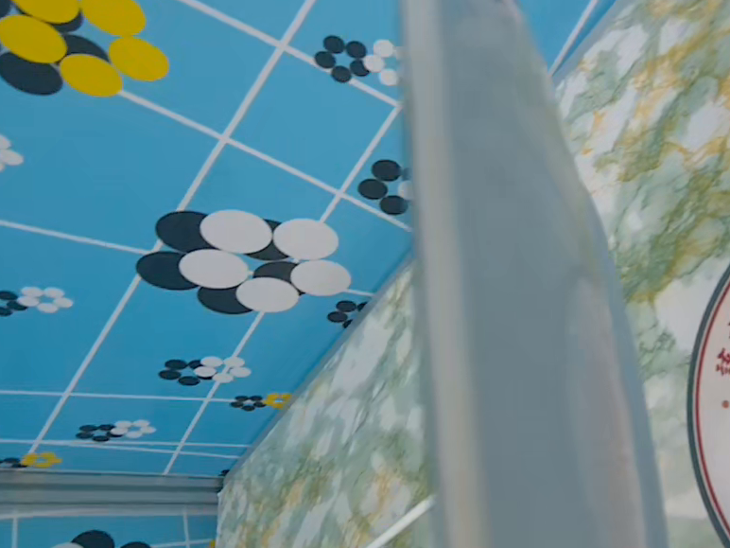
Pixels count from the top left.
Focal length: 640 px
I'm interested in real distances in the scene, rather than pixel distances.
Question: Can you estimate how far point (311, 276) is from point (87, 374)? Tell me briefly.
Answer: My estimate is 10.7 inches.

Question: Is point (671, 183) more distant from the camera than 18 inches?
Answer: No.

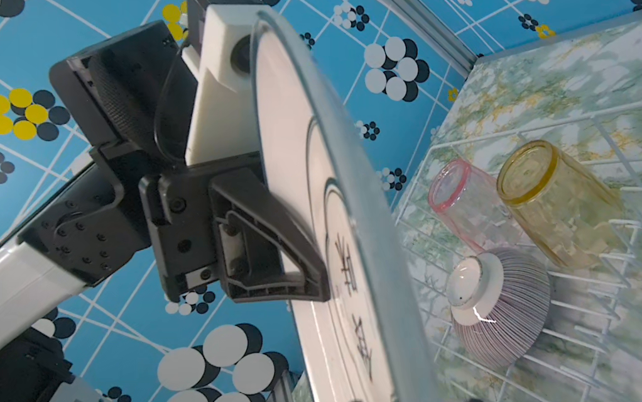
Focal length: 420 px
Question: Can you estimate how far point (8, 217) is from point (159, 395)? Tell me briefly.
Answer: My estimate is 14.9 inches.

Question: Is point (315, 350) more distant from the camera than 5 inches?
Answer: Yes.

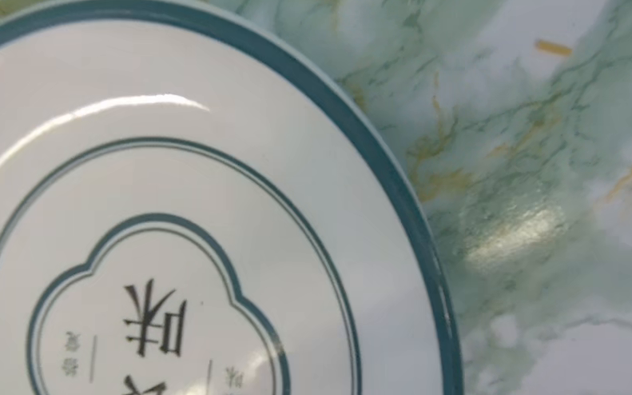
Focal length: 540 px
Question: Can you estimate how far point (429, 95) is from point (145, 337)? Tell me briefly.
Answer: My estimate is 4.1 inches.

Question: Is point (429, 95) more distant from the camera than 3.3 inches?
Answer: Yes.

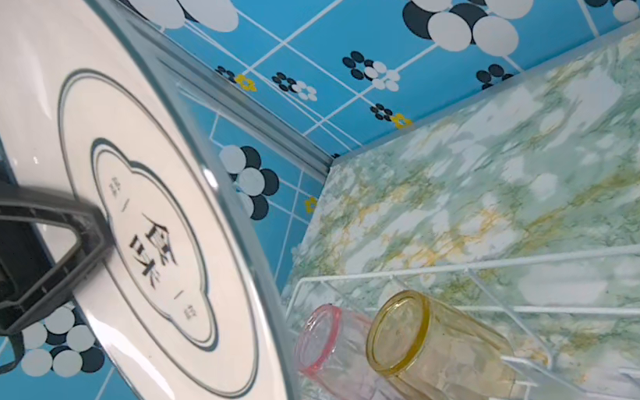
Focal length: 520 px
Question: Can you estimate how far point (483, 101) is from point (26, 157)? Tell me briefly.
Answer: My estimate is 20.4 inches.

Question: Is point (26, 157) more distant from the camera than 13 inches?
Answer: No.

